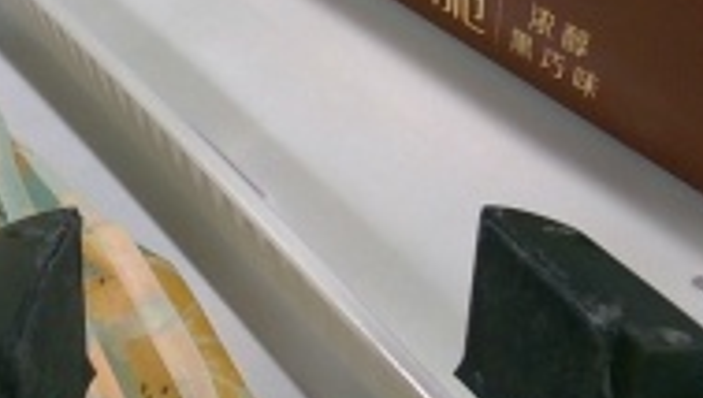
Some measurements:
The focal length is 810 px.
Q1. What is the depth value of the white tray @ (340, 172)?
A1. 20.4 centimetres

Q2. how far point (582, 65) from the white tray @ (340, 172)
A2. 6.0 centimetres

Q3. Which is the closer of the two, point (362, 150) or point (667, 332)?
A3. point (667, 332)

